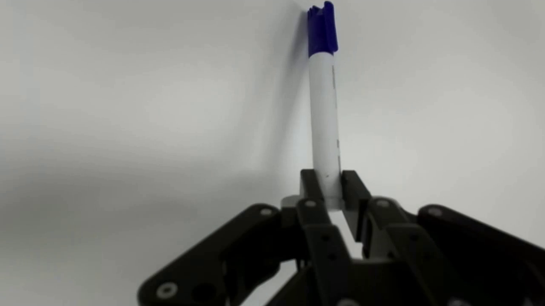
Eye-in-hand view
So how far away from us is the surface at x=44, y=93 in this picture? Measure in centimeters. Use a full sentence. The picture puts the surface at x=44, y=93 at a depth of 14.2 cm.
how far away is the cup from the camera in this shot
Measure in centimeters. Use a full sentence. No cup in view, so I can't say.
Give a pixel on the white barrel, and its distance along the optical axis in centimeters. x=323, y=105, 17.5 cm
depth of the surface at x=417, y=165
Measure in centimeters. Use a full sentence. Judging by eye, the surface at x=417, y=165 is 26.4 cm from the camera.
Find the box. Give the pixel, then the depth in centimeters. I can't tell, because I don't see any box.
